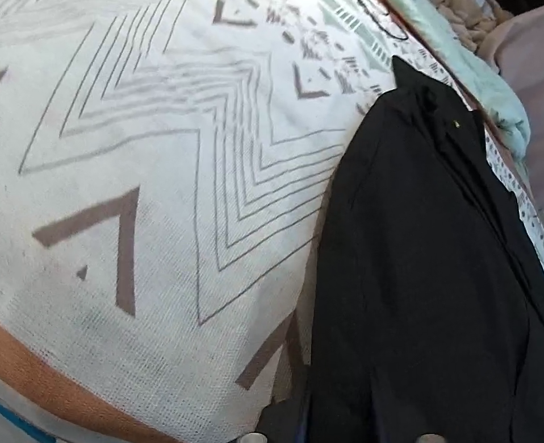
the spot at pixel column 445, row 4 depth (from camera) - 1.175 m
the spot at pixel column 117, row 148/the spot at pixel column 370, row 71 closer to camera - The spot at pixel column 117, row 148
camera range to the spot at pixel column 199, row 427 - 0.091 m
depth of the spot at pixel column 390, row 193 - 0.224 m
